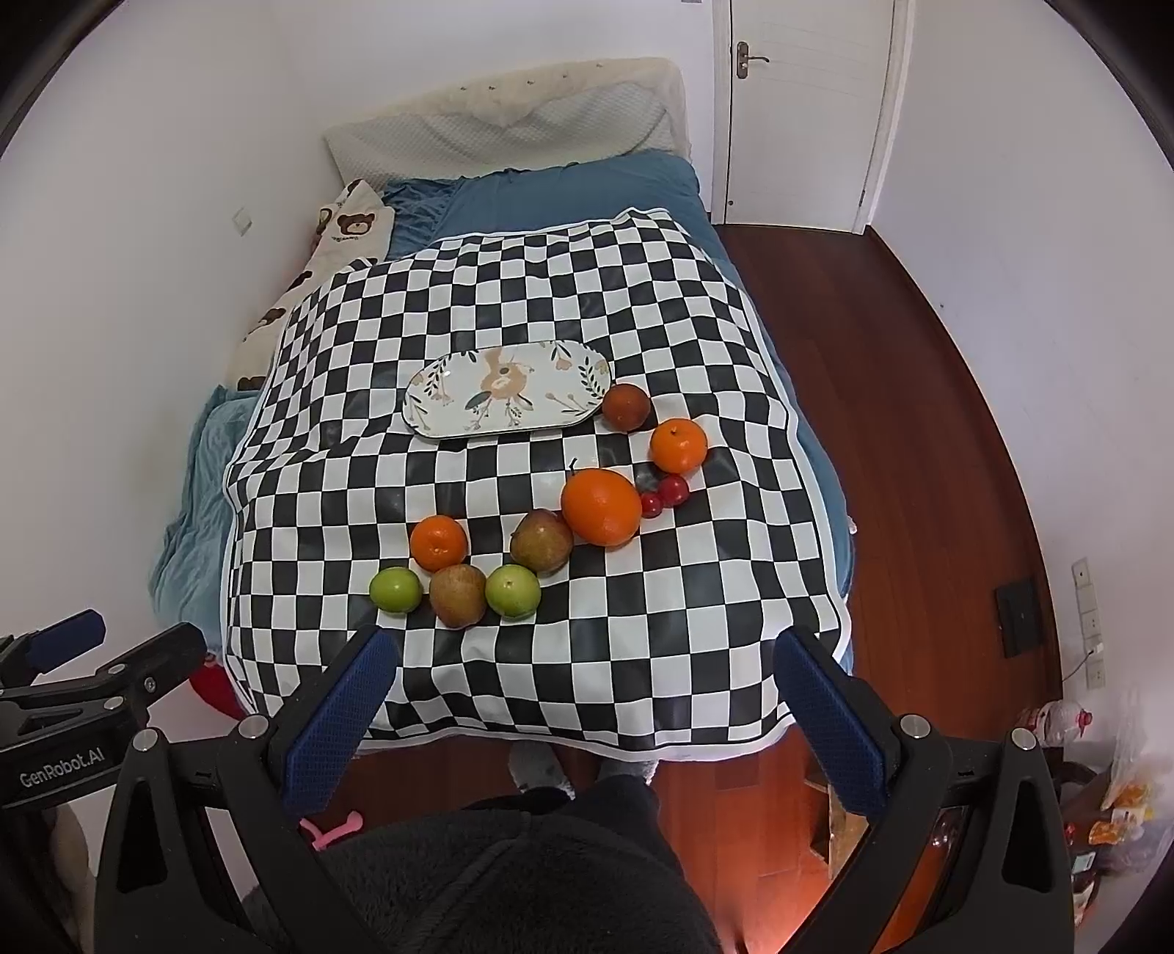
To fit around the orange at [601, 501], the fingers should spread 8.2 centimetres.
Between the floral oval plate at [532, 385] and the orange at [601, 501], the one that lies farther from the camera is the floral oval plate.
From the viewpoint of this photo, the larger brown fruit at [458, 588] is 43.5 centimetres away.
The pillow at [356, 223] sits 134.7 centimetres from the camera.
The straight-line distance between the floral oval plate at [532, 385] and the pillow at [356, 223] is 142.7 centimetres.
